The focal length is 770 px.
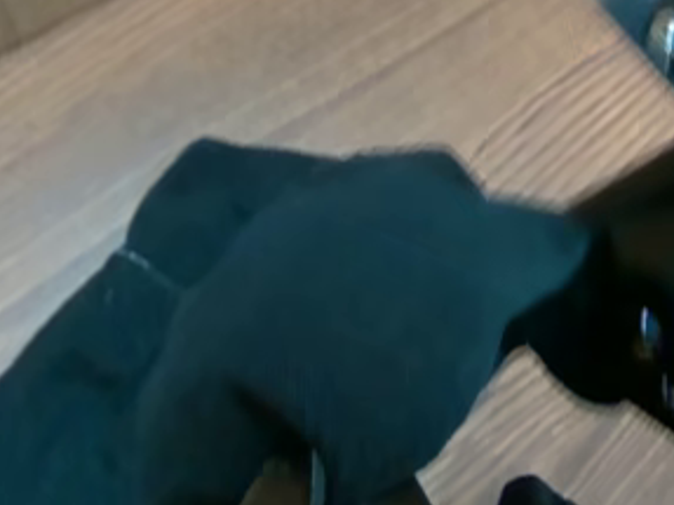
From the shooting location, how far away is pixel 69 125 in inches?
20.39

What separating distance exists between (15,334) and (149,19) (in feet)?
0.80

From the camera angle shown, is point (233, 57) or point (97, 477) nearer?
point (97, 477)

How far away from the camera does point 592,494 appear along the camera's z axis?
477 millimetres

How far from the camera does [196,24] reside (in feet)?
1.83

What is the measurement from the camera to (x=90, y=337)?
0.46 metres

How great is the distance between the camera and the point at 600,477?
48.1 cm

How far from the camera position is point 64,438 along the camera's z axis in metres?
0.44

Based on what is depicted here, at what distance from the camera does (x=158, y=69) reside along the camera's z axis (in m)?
0.54

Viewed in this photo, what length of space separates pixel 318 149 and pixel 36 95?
7.84 inches

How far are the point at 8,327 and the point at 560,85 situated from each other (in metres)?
0.42

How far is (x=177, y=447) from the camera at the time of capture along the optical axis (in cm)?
11.9

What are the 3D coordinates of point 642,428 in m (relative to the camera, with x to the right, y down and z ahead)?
(0.194, 0.112, 0.494)

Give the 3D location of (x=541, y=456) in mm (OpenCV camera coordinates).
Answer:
(126, 125, 481)

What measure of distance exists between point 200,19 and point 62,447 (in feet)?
1.02

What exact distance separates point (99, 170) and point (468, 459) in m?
0.30

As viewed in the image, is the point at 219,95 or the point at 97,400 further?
the point at 219,95

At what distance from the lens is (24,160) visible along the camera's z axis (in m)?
0.51

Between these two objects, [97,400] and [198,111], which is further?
[198,111]

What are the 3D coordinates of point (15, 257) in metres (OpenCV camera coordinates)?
(-0.203, 0.003, 0.483)

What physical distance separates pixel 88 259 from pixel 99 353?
6.5 cm
